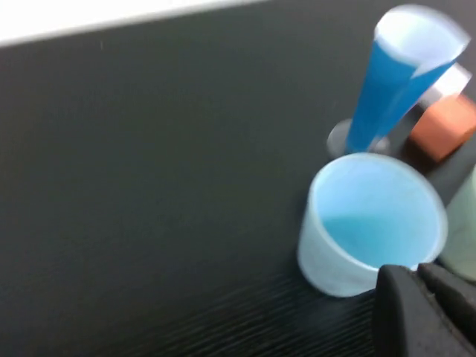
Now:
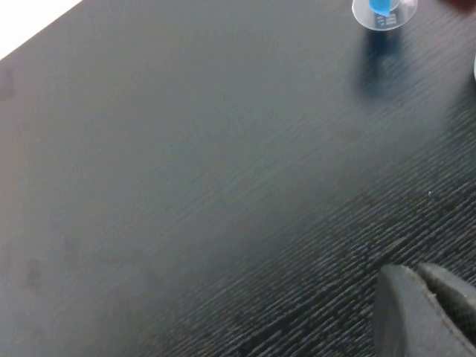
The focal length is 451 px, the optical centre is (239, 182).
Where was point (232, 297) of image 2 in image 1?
out of view
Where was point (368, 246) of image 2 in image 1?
out of view
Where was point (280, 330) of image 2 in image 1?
out of view
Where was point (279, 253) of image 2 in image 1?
out of view
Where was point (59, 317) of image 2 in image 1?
out of view
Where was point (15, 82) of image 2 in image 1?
out of view
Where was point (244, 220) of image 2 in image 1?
[176, 323]
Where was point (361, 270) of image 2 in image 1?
out of view
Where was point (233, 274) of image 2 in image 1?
out of view
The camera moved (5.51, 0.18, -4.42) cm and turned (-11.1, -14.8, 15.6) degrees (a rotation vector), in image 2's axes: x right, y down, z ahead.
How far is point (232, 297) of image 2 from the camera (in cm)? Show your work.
In image 1: out of view, so can't triangulate
Estimated depth ~ 35.9 cm
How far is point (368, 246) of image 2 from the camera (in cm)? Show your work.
In image 1: out of view, so can't triangulate
Estimated depth ~ 33.8 cm
